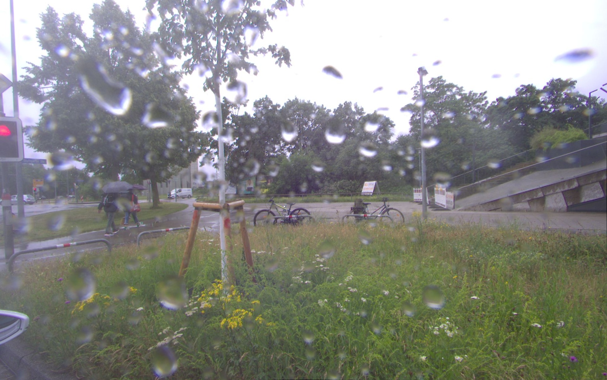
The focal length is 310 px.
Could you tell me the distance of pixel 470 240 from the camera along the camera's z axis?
17.5 ft

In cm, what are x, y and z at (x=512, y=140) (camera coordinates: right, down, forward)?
(2370, -609, 3526)

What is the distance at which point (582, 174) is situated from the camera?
13.1 m

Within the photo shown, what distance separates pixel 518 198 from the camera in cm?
1374

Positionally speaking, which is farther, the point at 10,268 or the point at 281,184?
the point at 281,184

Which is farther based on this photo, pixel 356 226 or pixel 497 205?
pixel 497 205

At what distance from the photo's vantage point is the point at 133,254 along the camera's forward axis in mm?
6150

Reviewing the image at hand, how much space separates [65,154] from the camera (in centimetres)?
1760

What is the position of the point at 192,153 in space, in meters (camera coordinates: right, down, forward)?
(-10.23, -3.73, 28.43)

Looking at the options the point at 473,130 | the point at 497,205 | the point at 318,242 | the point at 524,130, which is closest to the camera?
the point at 318,242

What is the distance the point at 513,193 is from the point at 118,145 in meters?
20.4

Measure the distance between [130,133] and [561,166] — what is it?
19.8 m

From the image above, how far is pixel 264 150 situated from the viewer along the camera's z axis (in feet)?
188

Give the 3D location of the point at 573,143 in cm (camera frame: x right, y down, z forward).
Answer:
(1295, -243, 1493)

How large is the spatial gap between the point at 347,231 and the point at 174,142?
70.6 ft

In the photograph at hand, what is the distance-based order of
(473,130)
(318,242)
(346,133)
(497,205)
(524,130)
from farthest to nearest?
1. (346,133)
2. (473,130)
3. (524,130)
4. (497,205)
5. (318,242)

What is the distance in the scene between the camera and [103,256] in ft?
18.8

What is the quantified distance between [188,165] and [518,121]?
35308 mm

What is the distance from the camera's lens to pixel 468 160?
37.2 metres

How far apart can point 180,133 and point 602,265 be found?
81.6ft

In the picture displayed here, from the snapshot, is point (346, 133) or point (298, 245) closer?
point (298, 245)

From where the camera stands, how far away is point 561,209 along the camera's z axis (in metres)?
12.9

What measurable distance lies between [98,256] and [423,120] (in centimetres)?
818
